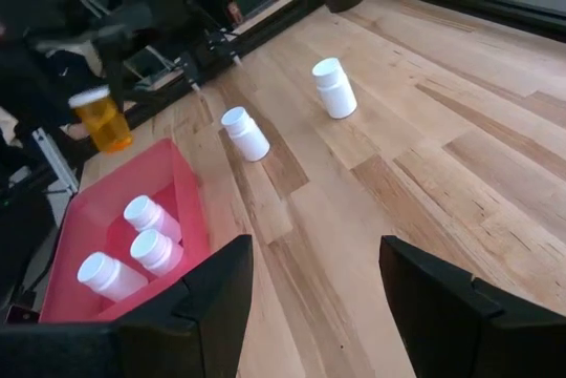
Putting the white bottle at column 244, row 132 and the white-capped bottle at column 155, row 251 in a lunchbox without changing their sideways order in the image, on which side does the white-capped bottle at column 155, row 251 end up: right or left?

left

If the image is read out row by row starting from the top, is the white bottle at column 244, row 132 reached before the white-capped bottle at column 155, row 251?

yes

